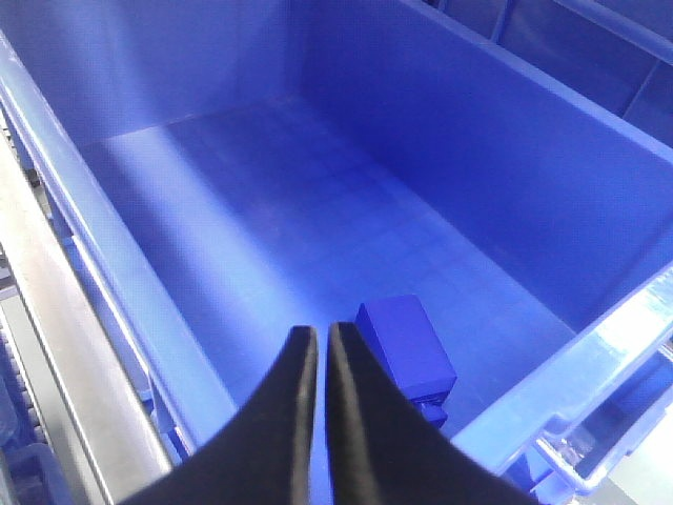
### How far from the camera would you say point (x=18, y=229) is (m)?
That's 0.385 m.

### How far from the camera would you say point (x=369, y=285) is (m)?
That's 0.428 m.

### How far from the camera would you say point (x=98, y=52) is (m)?
That's 0.457 m.

